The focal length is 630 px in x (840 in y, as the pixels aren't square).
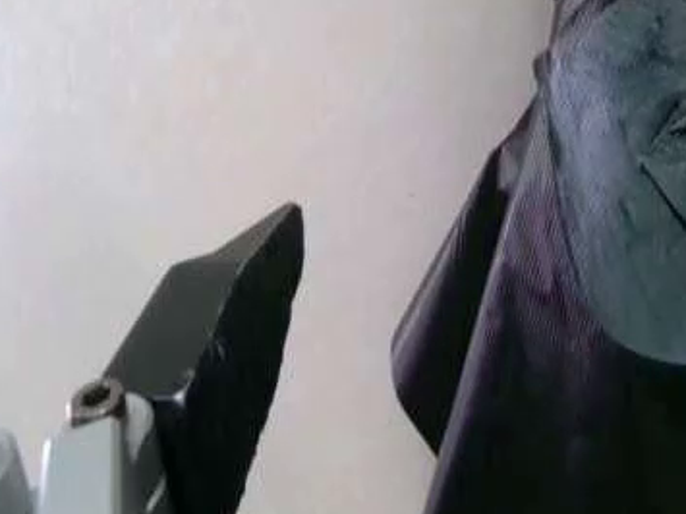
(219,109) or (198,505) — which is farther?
(219,109)

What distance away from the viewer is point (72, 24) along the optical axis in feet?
1.030

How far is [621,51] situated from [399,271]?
12.2 cm

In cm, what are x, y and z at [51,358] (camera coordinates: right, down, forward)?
(-17.7, 4.6, 42.0)

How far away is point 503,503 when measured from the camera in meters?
0.165

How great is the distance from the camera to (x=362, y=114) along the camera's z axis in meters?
0.215

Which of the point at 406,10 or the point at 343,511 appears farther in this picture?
the point at 343,511

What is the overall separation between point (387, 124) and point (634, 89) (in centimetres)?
10.9

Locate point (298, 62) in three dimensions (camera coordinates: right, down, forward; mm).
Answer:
(-15, -52, 228)

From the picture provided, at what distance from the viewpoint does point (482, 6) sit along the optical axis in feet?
0.576

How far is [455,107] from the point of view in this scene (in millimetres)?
189

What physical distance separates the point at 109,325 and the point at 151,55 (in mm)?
130

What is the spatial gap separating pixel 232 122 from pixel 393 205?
0.260 ft

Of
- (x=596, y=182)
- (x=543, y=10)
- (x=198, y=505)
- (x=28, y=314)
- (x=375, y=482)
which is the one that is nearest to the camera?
(x=198, y=505)

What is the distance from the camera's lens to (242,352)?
0.335 feet

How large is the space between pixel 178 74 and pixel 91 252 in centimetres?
11.7

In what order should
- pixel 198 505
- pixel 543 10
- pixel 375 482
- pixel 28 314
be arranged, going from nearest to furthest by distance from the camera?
pixel 198 505 → pixel 543 10 → pixel 375 482 → pixel 28 314

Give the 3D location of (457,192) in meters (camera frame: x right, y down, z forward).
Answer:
(0.036, -0.016, 0.197)

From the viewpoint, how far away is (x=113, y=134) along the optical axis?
1.036 ft

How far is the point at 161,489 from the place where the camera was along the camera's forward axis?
0.086 meters

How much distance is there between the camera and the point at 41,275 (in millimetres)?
399

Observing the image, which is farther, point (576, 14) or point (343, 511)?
point (343, 511)

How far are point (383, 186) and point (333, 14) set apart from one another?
0.046 meters
